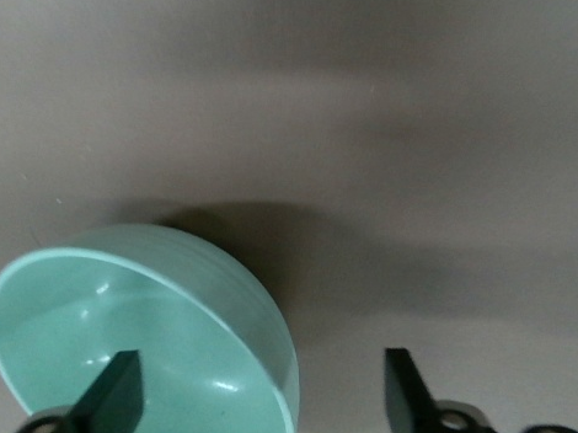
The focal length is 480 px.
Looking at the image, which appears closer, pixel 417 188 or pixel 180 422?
pixel 417 188

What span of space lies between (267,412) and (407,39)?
172 millimetres

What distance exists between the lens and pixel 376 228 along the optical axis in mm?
186

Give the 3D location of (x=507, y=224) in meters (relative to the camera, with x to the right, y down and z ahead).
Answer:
(0.078, 0.003, 0.169)

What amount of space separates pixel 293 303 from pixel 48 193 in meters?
0.131

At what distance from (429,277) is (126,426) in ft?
0.393

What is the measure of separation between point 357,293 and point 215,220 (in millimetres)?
69

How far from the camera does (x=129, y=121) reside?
7.80 inches

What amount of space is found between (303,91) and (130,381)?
0.364ft

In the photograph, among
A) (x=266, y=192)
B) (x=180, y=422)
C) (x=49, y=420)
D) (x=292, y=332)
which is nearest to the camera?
(x=49, y=420)

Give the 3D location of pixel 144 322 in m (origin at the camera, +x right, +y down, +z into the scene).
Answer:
(-0.073, 0.054, 0.244)

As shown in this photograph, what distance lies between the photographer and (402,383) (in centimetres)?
13.0

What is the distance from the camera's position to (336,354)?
0.224m

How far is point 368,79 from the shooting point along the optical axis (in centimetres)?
16.0

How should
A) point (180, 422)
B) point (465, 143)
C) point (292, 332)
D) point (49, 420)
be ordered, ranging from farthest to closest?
point (180, 422) → point (292, 332) → point (465, 143) → point (49, 420)

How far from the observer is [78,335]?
0.240 metres

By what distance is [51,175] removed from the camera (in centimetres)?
22.7

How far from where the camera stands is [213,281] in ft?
0.557

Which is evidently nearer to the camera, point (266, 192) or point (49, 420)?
point (49, 420)

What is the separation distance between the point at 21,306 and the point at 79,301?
3.0cm

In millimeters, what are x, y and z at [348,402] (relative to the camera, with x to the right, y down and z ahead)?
(29, 91, 237)

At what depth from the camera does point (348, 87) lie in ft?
0.537

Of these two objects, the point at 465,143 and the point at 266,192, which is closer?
the point at 465,143
